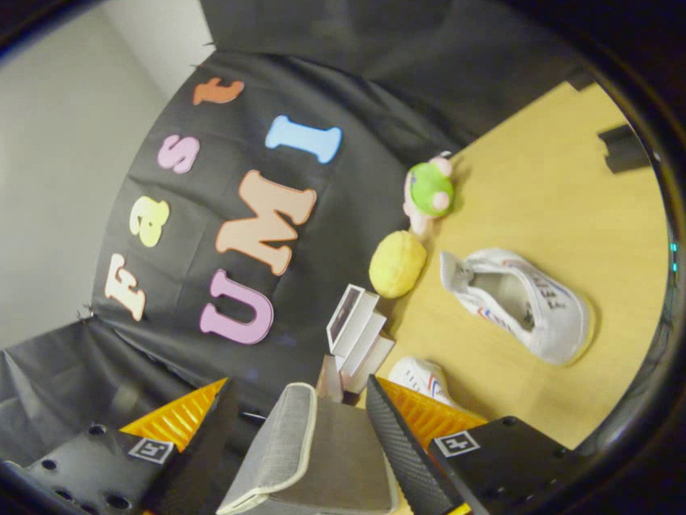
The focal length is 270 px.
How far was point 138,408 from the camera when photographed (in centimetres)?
66.0

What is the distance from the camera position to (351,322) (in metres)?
0.56

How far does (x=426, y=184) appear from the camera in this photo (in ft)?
1.85

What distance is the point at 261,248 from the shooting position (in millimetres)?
1017

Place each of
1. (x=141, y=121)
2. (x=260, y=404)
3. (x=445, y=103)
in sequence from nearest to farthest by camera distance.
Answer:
(x=445, y=103) < (x=260, y=404) < (x=141, y=121)

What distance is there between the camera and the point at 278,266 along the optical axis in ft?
3.35

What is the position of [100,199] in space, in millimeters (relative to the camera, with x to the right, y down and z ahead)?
(-1437, -461, 1077)

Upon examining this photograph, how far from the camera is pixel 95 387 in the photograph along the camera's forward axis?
606 millimetres

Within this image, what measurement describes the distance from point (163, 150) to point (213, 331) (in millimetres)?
1049

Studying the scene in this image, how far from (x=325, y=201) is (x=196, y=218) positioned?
55.9cm

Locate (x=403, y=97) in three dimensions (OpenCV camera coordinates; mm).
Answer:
(275, -747, 875)

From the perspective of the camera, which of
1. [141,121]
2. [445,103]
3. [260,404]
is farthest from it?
[141,121]

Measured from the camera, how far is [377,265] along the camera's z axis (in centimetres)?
63.8

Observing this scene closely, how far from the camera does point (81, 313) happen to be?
1.01m

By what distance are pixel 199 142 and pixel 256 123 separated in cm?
29.0

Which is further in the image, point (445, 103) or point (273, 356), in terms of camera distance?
point (273, 356)

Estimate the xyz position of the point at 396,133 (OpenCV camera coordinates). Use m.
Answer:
(0.227, -0.559, 0.933)

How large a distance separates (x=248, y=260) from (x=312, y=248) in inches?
10.65

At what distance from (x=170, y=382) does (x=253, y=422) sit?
0.46m

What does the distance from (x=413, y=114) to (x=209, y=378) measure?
158.6 centimetres

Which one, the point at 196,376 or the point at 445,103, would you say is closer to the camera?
the point at 445,103

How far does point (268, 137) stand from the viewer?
0.98m

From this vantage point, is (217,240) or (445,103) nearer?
(445,103)
